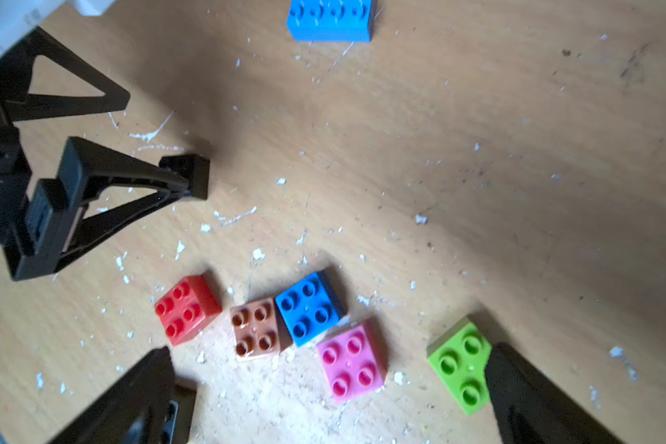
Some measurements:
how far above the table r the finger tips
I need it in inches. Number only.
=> 4.9
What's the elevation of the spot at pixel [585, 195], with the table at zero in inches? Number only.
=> 0.0
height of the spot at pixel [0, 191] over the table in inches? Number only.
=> 5.0
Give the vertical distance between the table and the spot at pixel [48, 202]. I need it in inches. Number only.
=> 4.7
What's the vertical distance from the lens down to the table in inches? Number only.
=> 8.9
